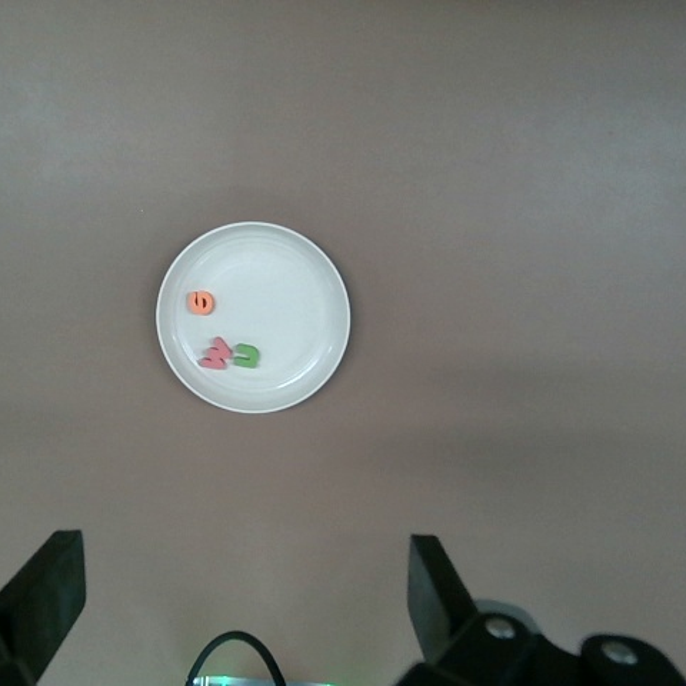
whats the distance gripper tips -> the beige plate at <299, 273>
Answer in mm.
approx. 434 millimeters
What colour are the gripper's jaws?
The gripper's jaws are black.
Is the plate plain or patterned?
The plate is plain, with a simple raised rim.
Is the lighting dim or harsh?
Dim
